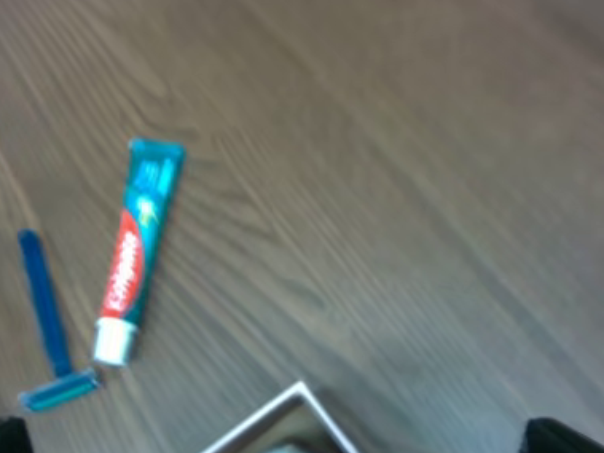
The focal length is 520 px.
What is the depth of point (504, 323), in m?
0.295
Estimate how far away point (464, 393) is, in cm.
28.5
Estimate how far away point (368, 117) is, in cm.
34.5
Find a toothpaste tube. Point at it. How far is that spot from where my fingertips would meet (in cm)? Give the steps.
Where the fingertips would meet: pixel (266, 447), depth ≈ 9.5 cm
Toothpaste tube: pixel (156, 157), depth ≈ 34.0 cm
Forward = object depth - fingertip depth = 34.0 - 9.5 = 24.5 cm
Right of the fingertips ≈ -7.3 cm
Down from the fingertips ≈ -10.1 cm
Total distance = √(forward² + right² + down²) = √(24.5² + (-7.3)² + (-10.1)²) = 27.5 cm
